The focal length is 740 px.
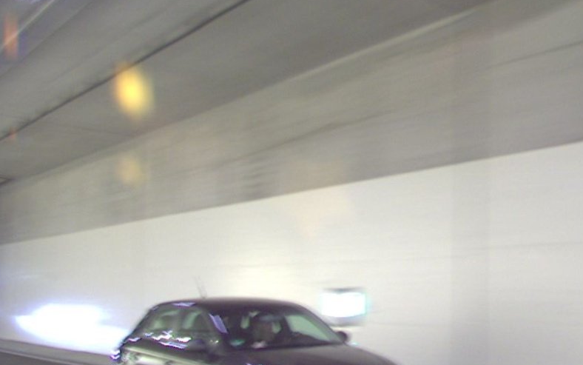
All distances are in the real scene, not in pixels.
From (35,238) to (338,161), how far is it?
14.7 m

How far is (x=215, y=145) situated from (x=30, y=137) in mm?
4587

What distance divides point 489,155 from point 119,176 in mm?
11386

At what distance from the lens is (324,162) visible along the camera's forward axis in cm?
1155

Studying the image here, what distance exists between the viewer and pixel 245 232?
1331cm

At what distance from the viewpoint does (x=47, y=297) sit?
21878 mm

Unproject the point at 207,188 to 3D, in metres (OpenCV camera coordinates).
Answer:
(-1.54, 0.14, 14.58)

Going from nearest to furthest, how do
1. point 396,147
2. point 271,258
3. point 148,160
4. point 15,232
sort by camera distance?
point 396,147
point 271,258
point 148,160
point 15,232

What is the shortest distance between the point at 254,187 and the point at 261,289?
1.76 m

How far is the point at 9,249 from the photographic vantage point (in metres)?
25.3

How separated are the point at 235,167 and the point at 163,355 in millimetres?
6667

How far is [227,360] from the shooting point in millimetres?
7334

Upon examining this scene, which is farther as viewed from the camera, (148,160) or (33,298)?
(33,298)

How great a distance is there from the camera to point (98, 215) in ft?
63.1

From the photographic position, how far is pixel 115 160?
60.9 ft

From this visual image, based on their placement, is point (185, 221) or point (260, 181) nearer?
point (260, 181)

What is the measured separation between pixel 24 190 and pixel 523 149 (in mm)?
19217

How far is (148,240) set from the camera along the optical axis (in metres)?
16.6

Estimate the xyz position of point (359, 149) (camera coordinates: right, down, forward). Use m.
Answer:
(1.00, -0.47, 10.84)

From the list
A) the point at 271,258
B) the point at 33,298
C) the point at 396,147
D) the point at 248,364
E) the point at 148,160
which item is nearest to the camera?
the point at 248,364

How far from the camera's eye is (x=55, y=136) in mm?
16647

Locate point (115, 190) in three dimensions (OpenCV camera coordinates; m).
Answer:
(-4.04, 0.24, 18.40)
